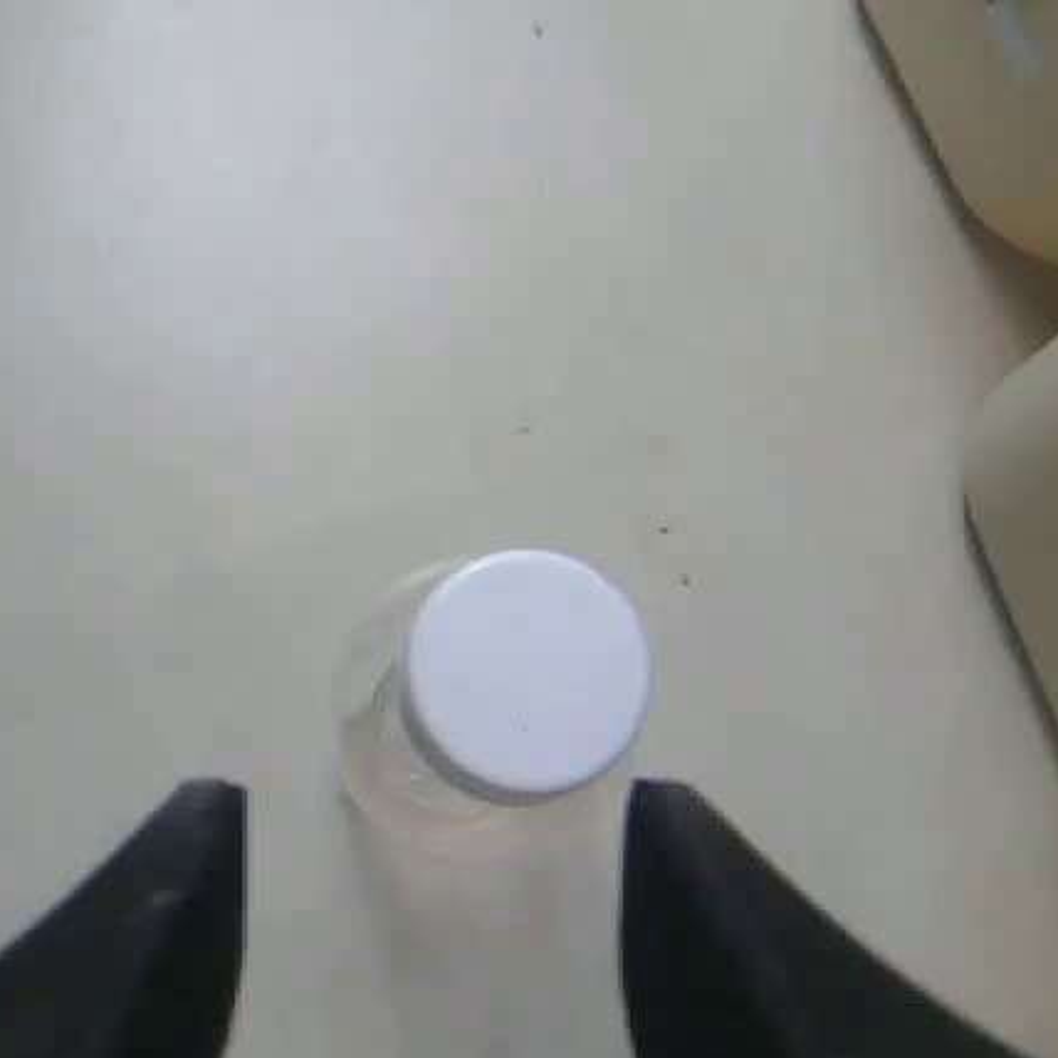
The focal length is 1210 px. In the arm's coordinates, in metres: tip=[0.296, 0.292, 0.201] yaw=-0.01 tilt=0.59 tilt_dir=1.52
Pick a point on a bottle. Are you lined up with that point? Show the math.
Bottle: pixel (512, 695)
Where the gripper would land: (401, 839)
Offset right in the image ≈ 0.014 m
Offset up in the image ≈ 0.023 m
Image right, in the arm's axes = (cos(yaw), sin(yaw)) = (cos(-0.01), sin(-0.01)) = (1.000, -0.010)
Image up, in the arm's axes = (-sin(yaw), cos(yaw)) = (0.010, 1.000)
Move = offset right × image right + offset up × image up = 0.014 × (1.000, -0.010) + 0.023 × (0.010, 1.000) = (0.014, 0.023) m
New position = tip + move = (0.296, 0.292) + (0.014, 0.023) = (0.310, 0.315) m
Distance to move = √(0.014² + 0.023²) = 0.027 m
Lined up (within 0.02 m)? 0.027 ≥ 0.02, so no
